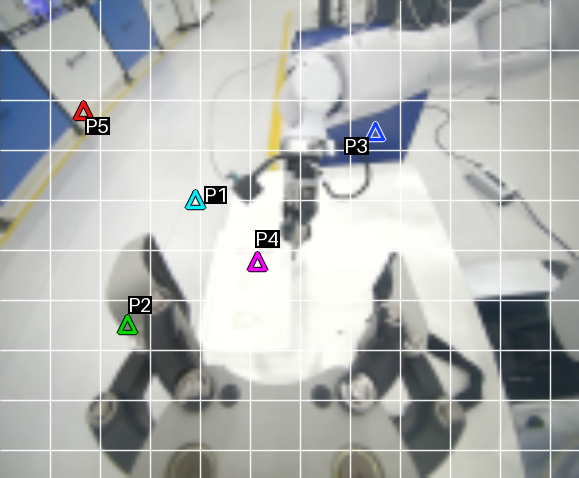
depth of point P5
The depth is 8.8 feet.

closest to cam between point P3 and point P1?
That would be point P3.

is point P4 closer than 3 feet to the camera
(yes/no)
Yes.

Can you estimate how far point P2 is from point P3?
Close to 2.6 feet.

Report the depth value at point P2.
Somewhere near 0.3 feet.

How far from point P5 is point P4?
Roughly 12.4 feet.

